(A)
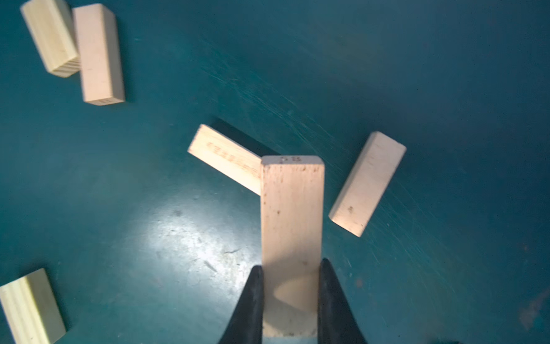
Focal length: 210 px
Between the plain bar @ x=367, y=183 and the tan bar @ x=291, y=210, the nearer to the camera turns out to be the tan bar.
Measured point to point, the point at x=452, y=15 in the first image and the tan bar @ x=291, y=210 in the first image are 8 inches apart.
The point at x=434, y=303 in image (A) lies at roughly 7 inches from the camera.
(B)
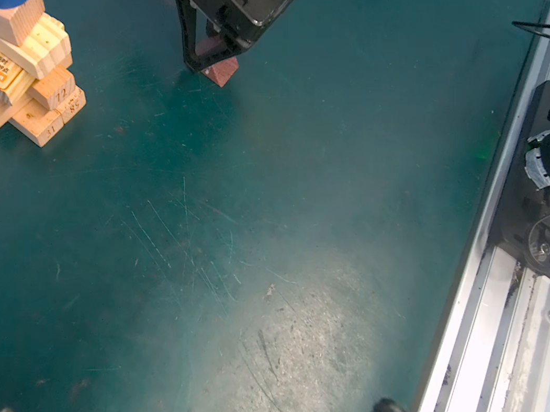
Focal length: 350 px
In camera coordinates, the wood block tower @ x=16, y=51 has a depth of 7 inches.
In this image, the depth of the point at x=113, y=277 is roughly 9 inches.
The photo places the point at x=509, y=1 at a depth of 19 inches.
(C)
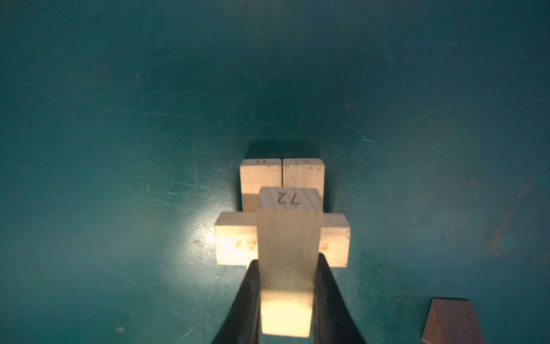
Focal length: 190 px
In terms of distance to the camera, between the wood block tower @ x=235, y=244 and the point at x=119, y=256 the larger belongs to the point at x=119, y=256.
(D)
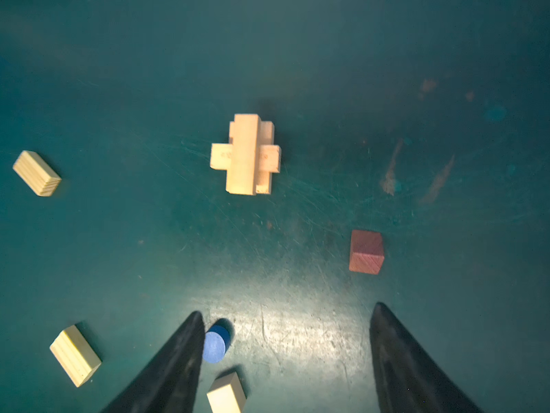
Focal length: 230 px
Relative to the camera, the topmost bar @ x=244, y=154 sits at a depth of 9 inches.
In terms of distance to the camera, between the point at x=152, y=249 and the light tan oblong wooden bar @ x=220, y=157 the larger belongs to the point at x=152, y=249.
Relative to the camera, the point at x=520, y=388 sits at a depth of 9 inches.
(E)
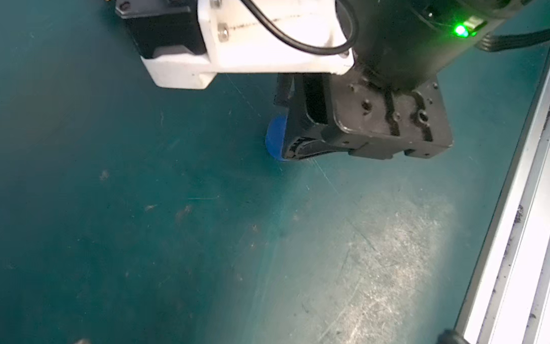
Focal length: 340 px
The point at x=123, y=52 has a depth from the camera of 10 inches.
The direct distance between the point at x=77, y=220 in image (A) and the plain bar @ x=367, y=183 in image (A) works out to 10 inches.
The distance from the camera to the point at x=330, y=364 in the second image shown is 10 inches.
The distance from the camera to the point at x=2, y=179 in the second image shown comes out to 8 inches.
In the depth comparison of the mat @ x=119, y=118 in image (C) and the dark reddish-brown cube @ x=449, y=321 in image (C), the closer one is the mat.
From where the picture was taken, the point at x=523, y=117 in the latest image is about 12 inches away.
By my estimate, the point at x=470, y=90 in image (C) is 4 inches from the camera.
